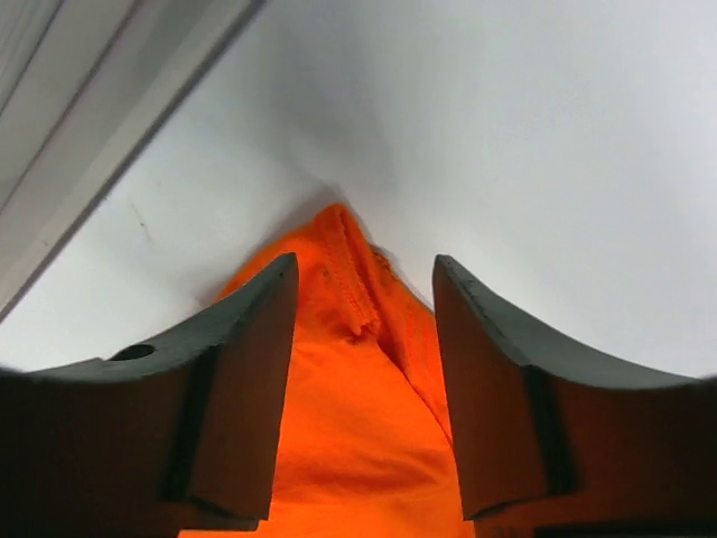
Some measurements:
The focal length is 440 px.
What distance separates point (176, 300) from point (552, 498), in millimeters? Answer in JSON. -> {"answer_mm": 185}
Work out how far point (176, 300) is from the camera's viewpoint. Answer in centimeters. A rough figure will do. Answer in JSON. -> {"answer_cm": 20}
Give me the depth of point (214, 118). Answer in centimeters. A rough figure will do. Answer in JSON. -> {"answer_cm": 16}
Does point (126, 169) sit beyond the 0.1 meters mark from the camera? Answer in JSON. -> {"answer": true}
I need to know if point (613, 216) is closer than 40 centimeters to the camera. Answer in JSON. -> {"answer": true}
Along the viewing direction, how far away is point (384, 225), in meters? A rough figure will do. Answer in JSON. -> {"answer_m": 0.18}
